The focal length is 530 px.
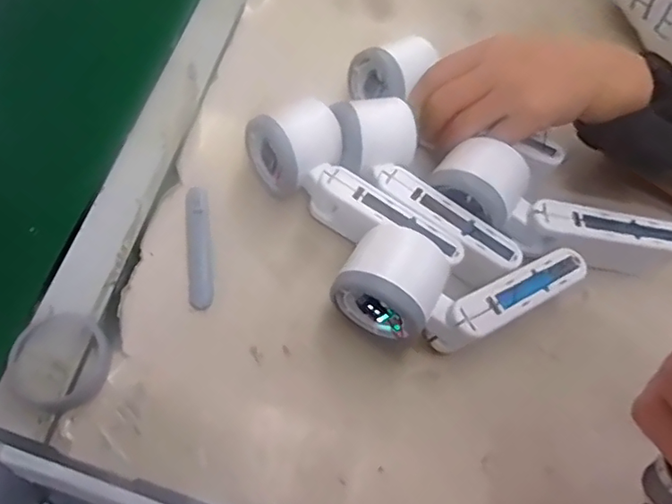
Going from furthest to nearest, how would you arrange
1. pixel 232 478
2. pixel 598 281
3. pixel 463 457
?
pixel 598 281 > pixel 463 457 > pixel 232 478

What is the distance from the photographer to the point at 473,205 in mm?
371

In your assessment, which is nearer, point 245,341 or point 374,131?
point 245,341

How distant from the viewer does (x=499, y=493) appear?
0.320 m

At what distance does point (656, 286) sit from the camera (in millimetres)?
422

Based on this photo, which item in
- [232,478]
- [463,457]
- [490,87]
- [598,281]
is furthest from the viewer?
[598,281]

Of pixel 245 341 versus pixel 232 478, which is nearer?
pixel 232 478

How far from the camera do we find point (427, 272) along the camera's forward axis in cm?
34.0

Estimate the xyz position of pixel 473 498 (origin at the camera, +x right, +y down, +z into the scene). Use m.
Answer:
(0.072, 0.134, 0.316)

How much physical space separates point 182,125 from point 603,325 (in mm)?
328

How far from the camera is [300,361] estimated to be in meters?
0.335

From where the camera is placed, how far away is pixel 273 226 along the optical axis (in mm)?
380

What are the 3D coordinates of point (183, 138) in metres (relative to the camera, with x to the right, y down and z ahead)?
(-0.120, -0.089, 0.400)

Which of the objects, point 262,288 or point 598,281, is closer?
point 262,288

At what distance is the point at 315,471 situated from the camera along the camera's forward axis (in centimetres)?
30.6

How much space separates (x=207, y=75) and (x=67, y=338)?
0.250m

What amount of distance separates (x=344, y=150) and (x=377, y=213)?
0.053 m

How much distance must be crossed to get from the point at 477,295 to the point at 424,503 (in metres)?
0.120

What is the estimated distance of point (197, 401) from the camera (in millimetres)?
308

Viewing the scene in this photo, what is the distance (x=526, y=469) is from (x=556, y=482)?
16mm

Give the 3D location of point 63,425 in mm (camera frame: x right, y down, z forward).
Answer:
(-152, 98, 278)

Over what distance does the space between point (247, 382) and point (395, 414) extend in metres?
0.090

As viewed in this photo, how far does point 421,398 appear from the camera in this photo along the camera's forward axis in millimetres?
341
